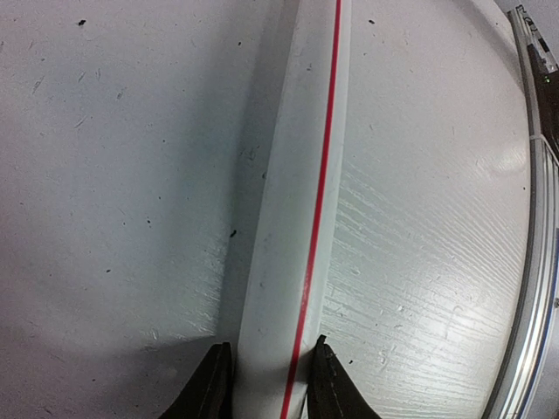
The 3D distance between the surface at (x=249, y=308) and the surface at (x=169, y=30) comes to 111 mm.
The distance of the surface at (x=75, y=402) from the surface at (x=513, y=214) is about 305 mm.
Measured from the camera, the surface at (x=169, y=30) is 102 mm away.
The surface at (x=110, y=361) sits 79 mm from the camera.
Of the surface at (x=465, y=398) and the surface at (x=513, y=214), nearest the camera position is the surface at (x=465, y=398).
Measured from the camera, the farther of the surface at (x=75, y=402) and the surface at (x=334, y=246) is the surface at (x=334, y=246).
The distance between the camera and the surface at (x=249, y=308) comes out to 93 mm.
